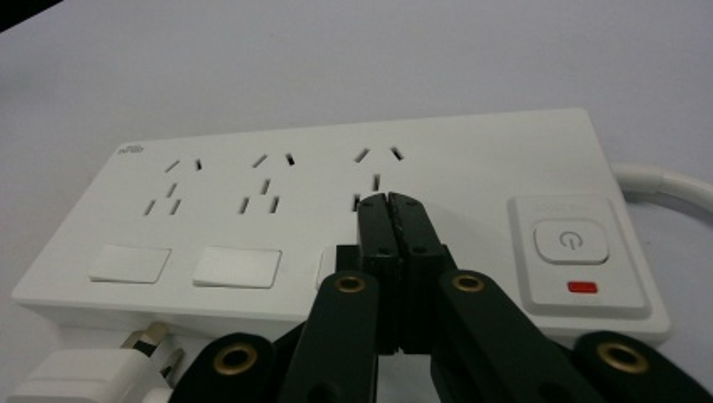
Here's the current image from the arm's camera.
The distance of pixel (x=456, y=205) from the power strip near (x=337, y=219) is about 4.0 cm.
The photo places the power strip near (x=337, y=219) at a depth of 12.6 cm.
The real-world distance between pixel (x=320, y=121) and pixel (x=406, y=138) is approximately 7.2 cm.
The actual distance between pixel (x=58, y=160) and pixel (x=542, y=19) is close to 31.3 cm.
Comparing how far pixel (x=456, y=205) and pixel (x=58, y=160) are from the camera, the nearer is pixel (x=456, y=205).
